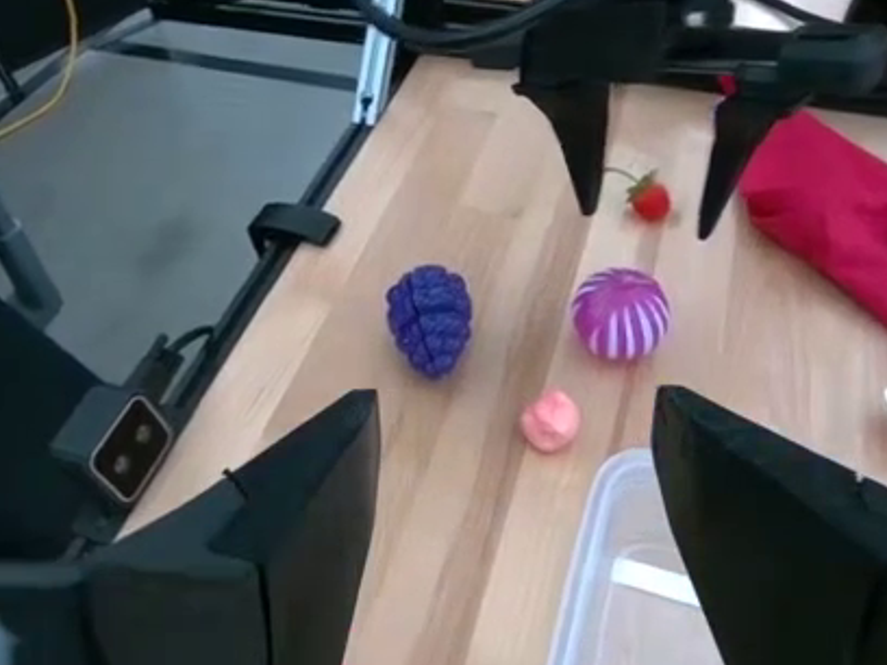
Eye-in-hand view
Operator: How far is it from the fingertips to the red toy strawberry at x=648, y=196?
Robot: 38.8 centimeters
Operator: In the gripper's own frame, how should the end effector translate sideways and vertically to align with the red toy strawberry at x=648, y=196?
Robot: right by 12.4 centimeters; down by 4.6 centimeters
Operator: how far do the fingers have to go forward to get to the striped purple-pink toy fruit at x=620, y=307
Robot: 25.6 centimeters
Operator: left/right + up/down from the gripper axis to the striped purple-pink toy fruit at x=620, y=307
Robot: right by 8.3 centimeters; down by 8.2 centimeters
